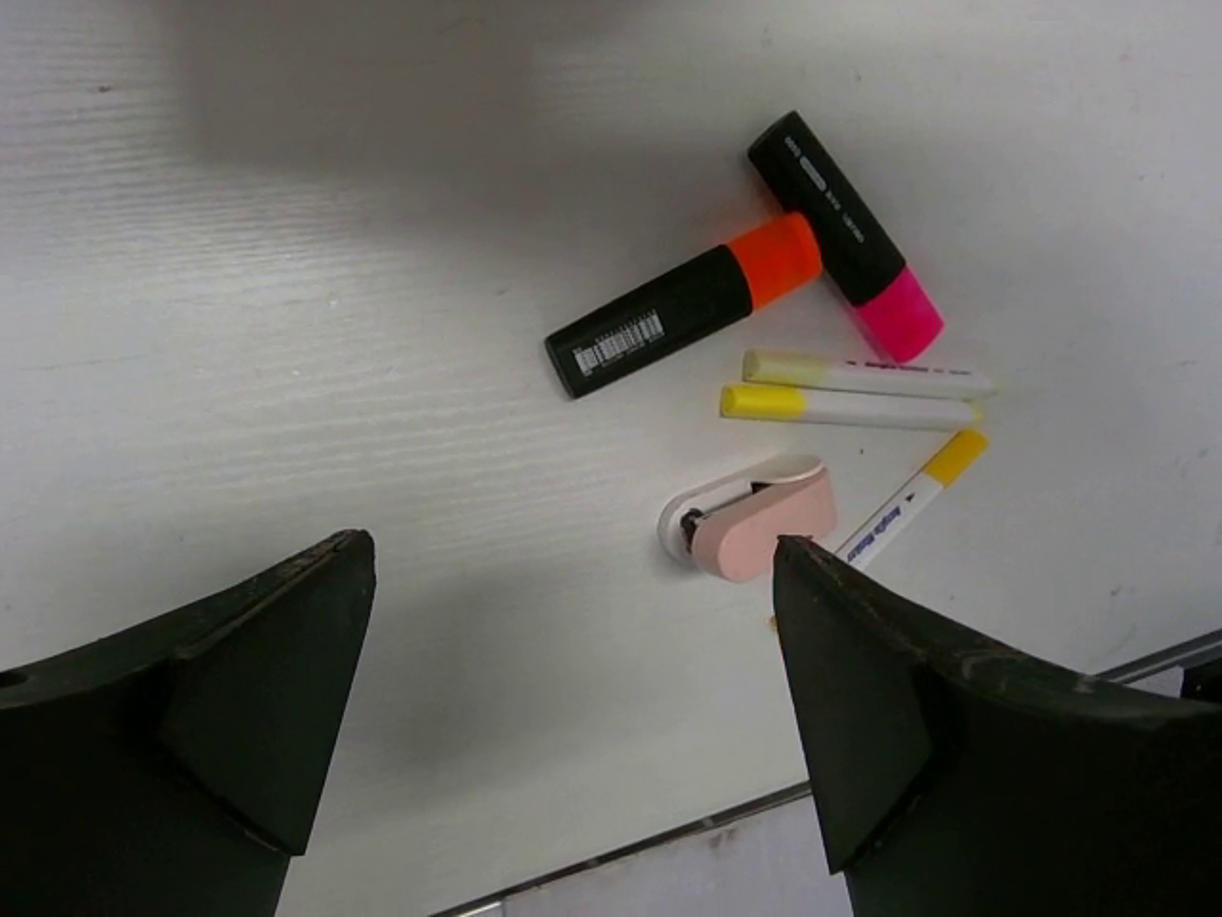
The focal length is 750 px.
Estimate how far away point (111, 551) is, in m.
0.227
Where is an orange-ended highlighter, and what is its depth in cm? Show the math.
Position in the image: (749, 272)
Opposite edges: (556, 369), (814, 240)
Size in the image = √((814 − 556)² + (369 − 240)²) = 288 px
Real size ≈ 10.6 cm
Depth = focal length × real size ÷ size in the image = 750 × 10.6 ÷ 288 = 27.6 cm
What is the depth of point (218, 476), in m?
0.234
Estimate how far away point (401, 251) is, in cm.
24.1
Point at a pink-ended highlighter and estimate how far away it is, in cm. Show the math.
Position in the image: (898, 316)
Opposite edges: (773, 126), (921, 351)
Size in the image = √((921 − 773)² + (351 − 126)²) = 269 px
Real size ≈ 10.6 cm
Depth = focal length × real size ÷ size in the image = 750 × 10.6 ÷ 269 = 29.6 cm
